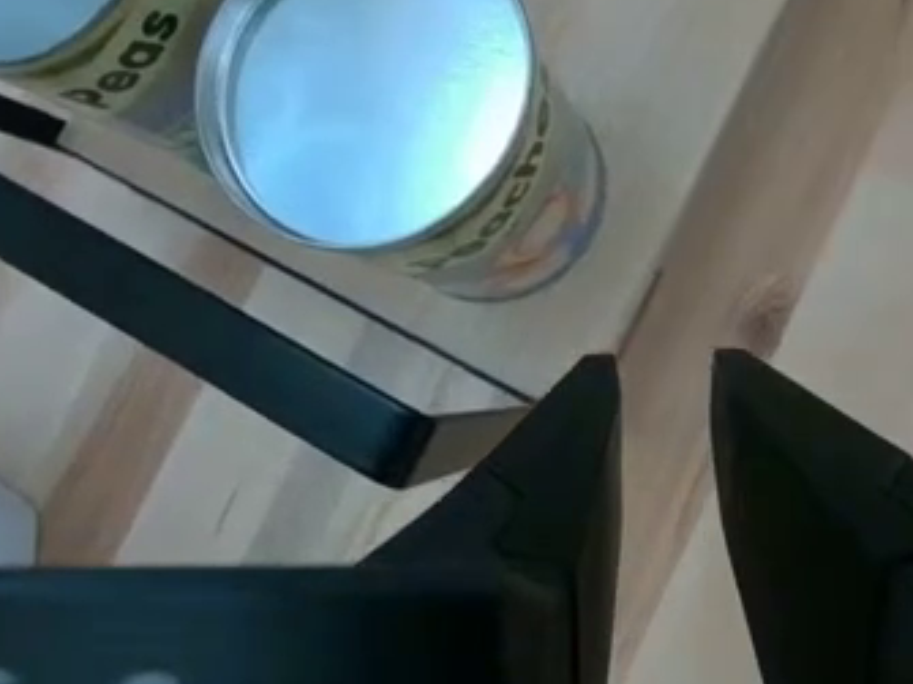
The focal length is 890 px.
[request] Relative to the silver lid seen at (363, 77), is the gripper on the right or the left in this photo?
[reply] right
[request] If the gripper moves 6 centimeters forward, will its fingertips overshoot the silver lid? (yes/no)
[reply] no
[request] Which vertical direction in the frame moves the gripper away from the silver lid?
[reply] down
